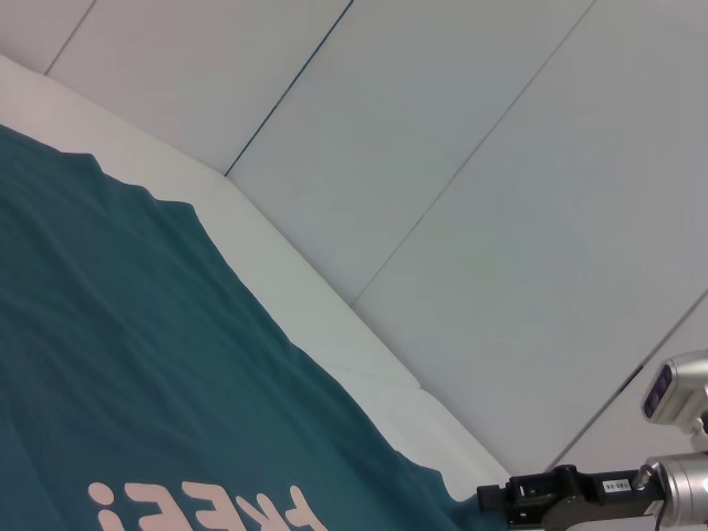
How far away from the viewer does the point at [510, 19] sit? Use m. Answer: 0.984 m
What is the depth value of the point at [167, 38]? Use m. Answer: 1.017 m
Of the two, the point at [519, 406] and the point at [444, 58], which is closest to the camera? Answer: the point at [519, 406]
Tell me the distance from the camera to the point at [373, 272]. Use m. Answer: 1.059 m
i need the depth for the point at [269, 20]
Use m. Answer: 1.103 m
